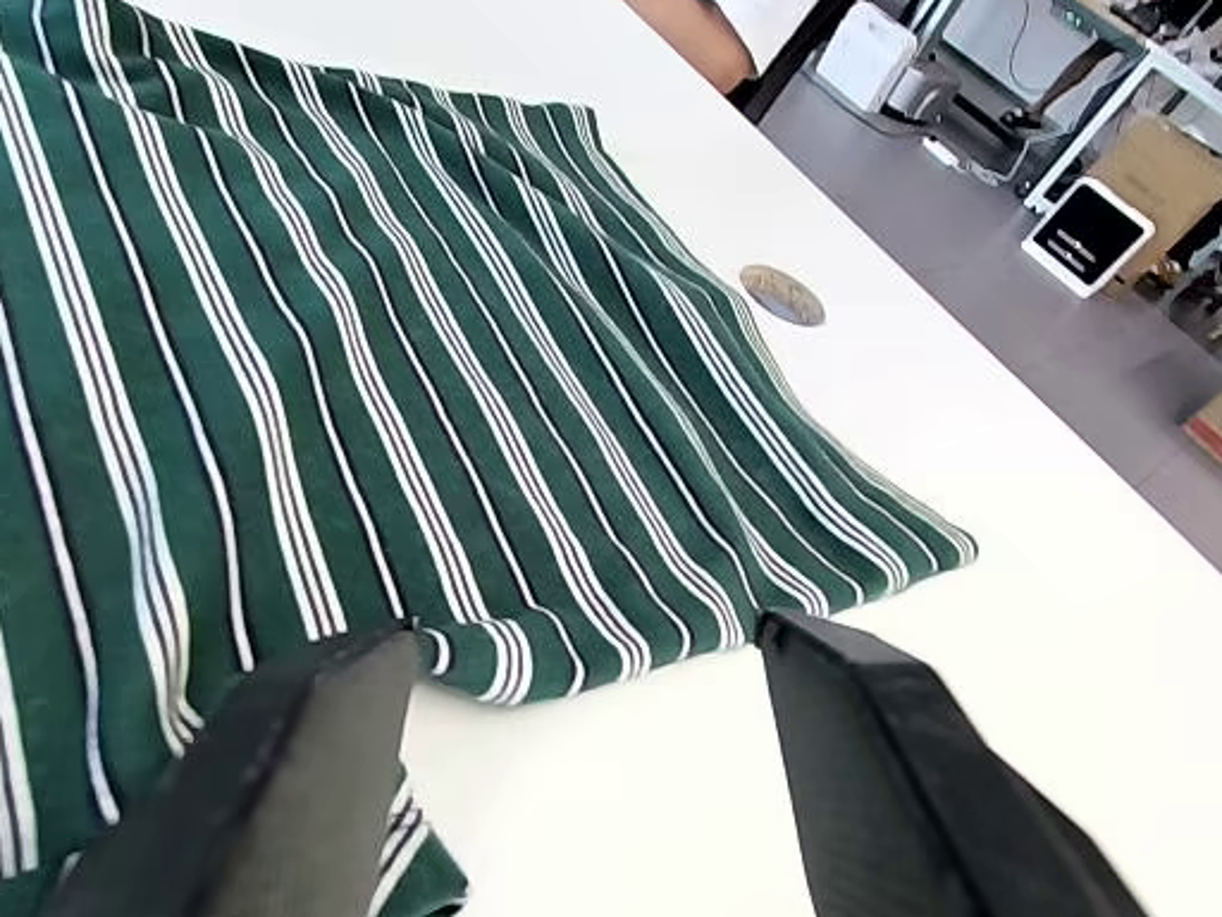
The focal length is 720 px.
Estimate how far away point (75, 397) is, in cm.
17.5
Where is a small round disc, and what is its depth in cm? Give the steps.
Location: (781, 294)
Endpoints: (743, 269), (823, 322)
Span in the image = √((823 - 743)² + (322 - 269)²) = 96 px
Actual span ≈ 5.2 cm
Depth = focal length × actual span / span in the image = 720 × 5.2 / 96 = 39.0 cm
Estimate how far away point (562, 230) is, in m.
0.33
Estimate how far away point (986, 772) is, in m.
0.06
